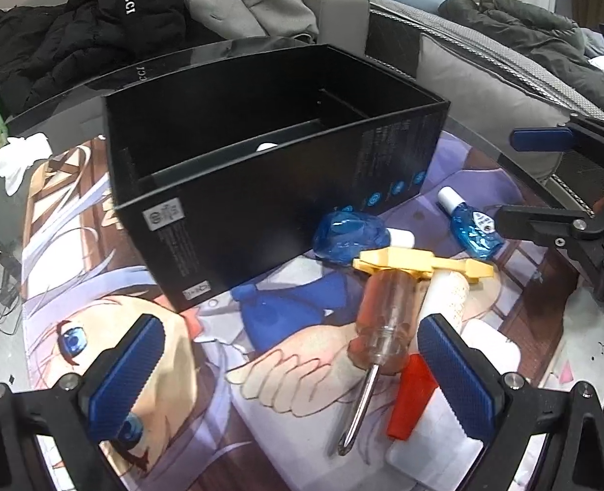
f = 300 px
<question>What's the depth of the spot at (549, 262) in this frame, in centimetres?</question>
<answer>17.0 cm</answer>
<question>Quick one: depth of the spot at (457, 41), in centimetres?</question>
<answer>66.5 cm</answer>
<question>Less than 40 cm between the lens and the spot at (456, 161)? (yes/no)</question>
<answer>yes</answer>
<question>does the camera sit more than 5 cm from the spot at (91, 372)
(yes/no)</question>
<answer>yes</answer>
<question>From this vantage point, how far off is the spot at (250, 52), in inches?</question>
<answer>16.2 in</answer>
